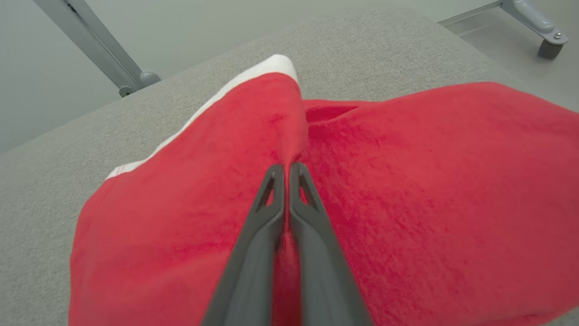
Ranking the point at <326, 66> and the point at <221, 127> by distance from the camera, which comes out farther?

Between the point at <326, 66> and the point at <221, 127>, the one lying at greater depth is the point at <326, 66>.

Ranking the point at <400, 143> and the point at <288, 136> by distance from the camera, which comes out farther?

Between the point at <400, 143> and the point at <288, 136>, the one lying at greater depth is the point at <400, 143>.

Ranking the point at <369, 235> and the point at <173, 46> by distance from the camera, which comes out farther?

Between the point at <369, 235> and the point at <173, 46>, the one lying at greater depth is the point at <173, 46>.

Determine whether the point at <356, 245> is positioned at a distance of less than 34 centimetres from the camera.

Yes

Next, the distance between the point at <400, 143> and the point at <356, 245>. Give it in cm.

A string stretched from the point at <400, 143> to the point at <356, 245> would measure 7.2 centimetres.

